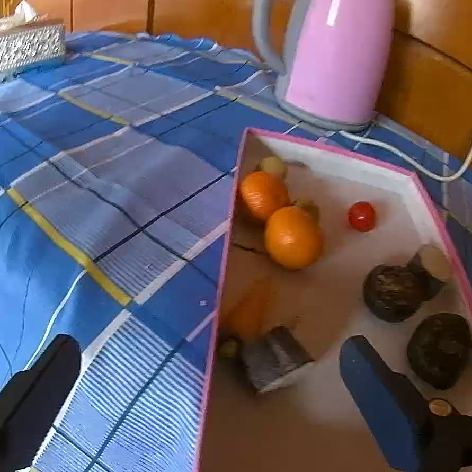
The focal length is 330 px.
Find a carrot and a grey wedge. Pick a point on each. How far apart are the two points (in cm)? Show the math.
Carrot: at (248, 309), depth ≈ 16.8 cm
Grey wedge: at (273, 358), depth ≈ 13.9 cm
Gap in the image plane ≈ 1.9 cm
Depth gap = 16.8 - 13.9 = 2.9 cm
Distance = √(gap in the image plane² + depth gap²) = √(1.9² + 2.9²) = 3.5 cm
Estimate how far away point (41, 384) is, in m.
0.076
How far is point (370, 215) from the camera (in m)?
0.239
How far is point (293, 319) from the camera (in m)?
0.188
